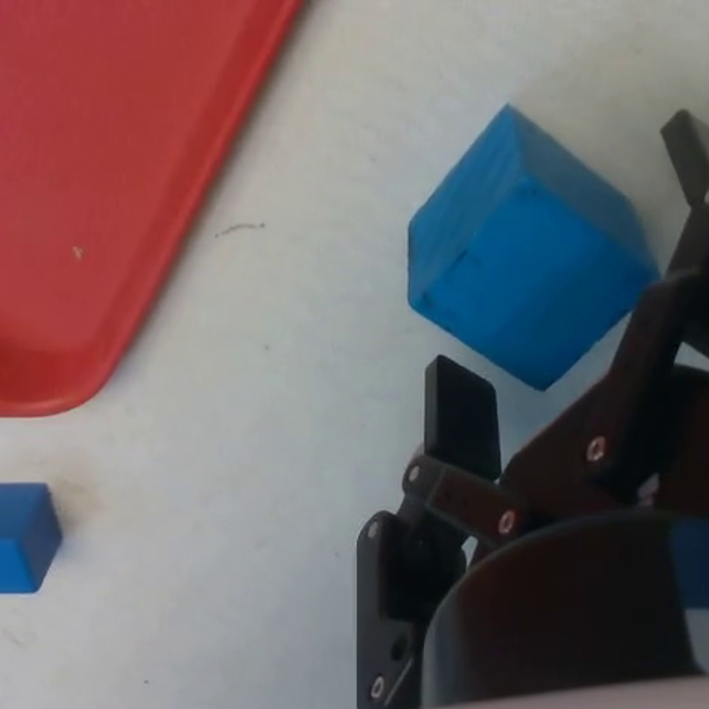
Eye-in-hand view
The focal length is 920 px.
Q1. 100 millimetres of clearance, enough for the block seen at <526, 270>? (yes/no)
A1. Yes

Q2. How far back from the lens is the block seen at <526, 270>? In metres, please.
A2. Depth: 0.24 metres.

